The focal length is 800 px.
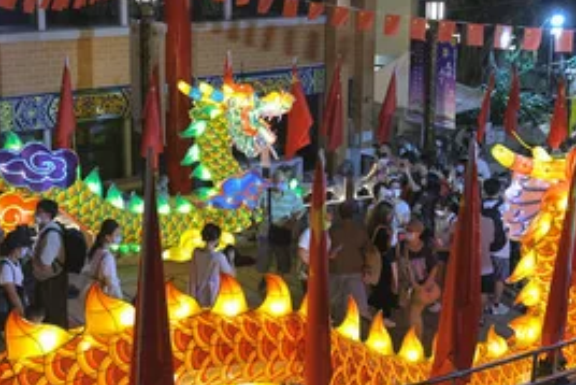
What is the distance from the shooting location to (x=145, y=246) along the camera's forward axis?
4395 millimetres

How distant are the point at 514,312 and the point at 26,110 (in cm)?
784

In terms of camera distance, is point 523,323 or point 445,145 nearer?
point 523,323

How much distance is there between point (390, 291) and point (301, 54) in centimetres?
757

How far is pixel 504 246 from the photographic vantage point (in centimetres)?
1000

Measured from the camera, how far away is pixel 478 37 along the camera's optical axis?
12.7 m

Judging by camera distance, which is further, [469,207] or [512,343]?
[512,343]

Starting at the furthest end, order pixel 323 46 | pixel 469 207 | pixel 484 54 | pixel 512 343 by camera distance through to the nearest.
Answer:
pixel 484 54 > pixel 323 46 > pixel 512 343 > pixel 469 207

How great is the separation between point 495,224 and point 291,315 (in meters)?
4.32

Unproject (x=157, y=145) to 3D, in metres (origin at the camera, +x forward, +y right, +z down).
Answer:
(11.48, -1.89, -0.69)

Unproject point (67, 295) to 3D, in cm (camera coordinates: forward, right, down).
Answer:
(904, -251, 116)

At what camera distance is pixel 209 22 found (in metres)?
14.3

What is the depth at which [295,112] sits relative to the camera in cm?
1263

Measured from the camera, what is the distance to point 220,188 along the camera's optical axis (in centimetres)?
1120

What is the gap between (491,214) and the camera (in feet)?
34.7

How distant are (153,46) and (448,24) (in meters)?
4.74

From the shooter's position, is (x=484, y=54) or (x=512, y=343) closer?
(x=512, y=343)

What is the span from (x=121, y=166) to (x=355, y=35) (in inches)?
227

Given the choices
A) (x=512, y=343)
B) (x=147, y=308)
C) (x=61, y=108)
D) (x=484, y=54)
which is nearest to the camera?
(x=147, y=308)

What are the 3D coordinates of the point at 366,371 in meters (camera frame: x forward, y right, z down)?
(6.84, 0.63, 1.45)

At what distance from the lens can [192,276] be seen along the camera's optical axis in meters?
8.16

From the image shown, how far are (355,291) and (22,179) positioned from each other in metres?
4.07

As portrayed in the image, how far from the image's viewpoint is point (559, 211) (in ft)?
27.5
